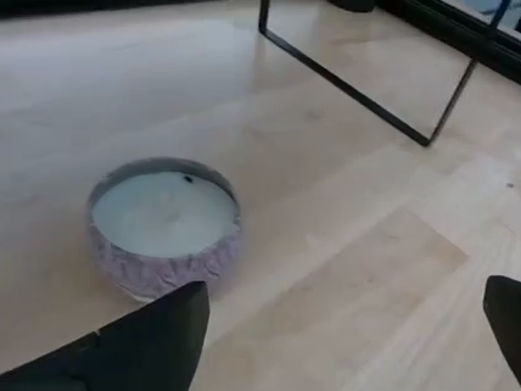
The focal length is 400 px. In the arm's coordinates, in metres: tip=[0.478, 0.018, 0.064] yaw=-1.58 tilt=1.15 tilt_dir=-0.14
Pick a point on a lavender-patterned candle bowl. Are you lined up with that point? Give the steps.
Lavender-patterned candle bowl: pixel (164, 228)
Spot straight below the gripper: (288, 384)
Offset right in the picture ≈ -0.057 m
Offset up in the picture ≈ 0.041 m
Picture right, in the arm's axes = (cos(yaw), sin(yaw)) = (cos(-1.58), sin(-1.58)) = (-0.009, -1.000)
Picture up, in the arm's axes = (-sin(yaw), cos(yaw)) = (1.000, -0.009)
Move = offset right * picture right + offset up * picture up = -0.057 * (-0.009, -1.000) + 0.041 * (1.000, -0.009) = (0.042, 0.057) m
New position = tip + move = (0.478, 0.018) + (0.042, 0.057) = (0.520, 0.075) m
Length of the move = sqrt(0.042^2 + 0.057^2) = 0.071 m
Lined up (within 0.02 m)? 0.071 >= 0.02, so no
